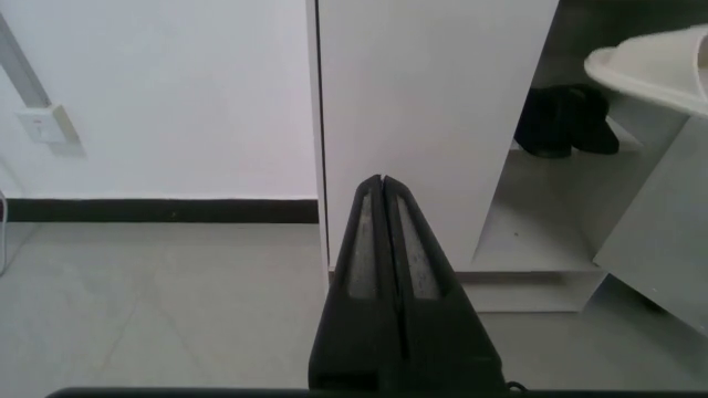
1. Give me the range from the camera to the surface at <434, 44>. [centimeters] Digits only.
39.5
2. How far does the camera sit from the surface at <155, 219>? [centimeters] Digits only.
90.3
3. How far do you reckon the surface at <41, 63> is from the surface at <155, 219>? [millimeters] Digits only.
386
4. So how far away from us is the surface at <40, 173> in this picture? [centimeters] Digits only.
83.3
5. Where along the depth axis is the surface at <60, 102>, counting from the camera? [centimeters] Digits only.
72.7
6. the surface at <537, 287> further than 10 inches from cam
yes
